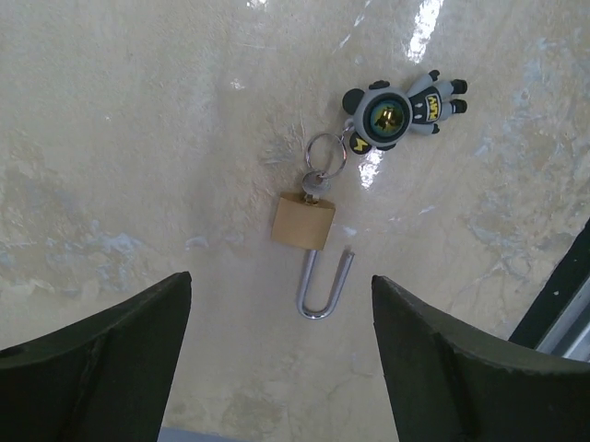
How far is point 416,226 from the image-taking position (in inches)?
7.96

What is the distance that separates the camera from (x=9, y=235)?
20.5 centimetres

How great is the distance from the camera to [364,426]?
0.273m

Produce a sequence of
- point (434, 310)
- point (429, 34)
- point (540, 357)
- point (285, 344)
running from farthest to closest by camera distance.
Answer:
point (285, 344), point (429, 34), point (434, 310), point (540, 357)

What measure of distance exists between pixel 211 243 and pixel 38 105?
10.9cm

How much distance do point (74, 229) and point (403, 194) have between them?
186mm

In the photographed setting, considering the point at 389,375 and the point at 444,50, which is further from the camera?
the point at 444,50

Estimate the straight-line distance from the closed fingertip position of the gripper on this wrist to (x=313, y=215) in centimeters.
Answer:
4.9

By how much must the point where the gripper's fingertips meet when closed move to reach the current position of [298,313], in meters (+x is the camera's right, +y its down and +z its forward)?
(0.006, 0.032, 0.080)

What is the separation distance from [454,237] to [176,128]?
16.2cm

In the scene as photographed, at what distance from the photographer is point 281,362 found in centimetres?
24.5

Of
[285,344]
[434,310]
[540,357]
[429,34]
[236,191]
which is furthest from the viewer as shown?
[285,344]

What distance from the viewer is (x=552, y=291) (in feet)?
0.731

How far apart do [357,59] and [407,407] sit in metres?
0.144

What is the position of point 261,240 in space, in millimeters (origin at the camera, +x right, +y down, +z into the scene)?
(-23, 10, 206)

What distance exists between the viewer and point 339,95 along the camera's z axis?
17.3 cm

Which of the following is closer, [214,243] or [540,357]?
[540,357]

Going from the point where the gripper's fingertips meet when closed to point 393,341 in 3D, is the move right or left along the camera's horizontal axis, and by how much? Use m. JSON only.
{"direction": "right", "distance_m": 0.038}

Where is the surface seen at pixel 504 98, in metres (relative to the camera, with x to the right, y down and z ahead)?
(0.099, -0.061, 0.173)

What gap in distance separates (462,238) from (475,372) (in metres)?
0.155

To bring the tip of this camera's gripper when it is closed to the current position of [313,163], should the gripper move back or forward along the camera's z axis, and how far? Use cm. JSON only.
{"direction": "forward", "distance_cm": 3.9}

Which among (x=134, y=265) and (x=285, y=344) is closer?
(x=134, y=265)

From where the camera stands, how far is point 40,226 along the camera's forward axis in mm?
202

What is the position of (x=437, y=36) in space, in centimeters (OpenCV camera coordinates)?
(6.2, -8.5, 16.2)

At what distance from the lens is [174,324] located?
128 mm

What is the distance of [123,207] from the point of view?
0.648ft

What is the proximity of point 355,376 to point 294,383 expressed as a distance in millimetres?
43
